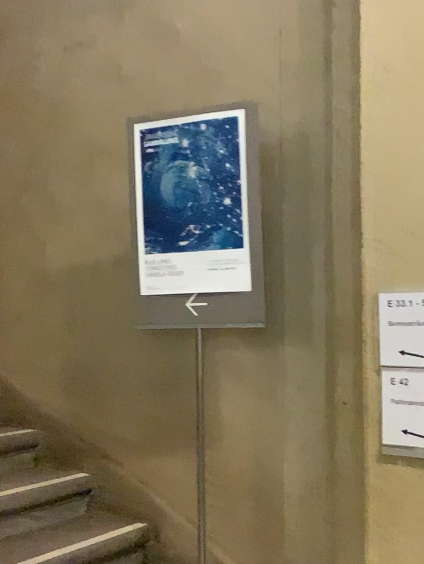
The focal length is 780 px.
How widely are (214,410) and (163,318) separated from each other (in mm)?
468

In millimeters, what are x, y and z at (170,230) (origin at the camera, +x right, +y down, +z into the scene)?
(-139, -173, 2651)

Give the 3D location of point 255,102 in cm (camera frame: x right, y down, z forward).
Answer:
(16, -66, 286)

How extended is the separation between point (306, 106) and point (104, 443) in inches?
62.7

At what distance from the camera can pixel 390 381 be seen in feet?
6.98

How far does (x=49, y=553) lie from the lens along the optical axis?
269 cm

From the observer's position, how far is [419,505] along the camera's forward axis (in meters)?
2.07

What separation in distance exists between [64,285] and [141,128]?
1.01 m

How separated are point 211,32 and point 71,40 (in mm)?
771

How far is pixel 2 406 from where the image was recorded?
143 inches

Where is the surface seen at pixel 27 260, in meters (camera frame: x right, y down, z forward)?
(-0.83, -0.10, 3.60)

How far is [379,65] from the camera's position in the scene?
2.19 m

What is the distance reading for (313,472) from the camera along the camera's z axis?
267 centimetres

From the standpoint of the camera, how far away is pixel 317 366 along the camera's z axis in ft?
8.71

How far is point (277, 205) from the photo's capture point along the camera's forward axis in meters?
2.79

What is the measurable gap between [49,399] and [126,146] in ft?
3.79

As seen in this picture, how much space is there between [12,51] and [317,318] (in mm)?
2049

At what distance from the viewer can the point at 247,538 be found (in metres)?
2.83
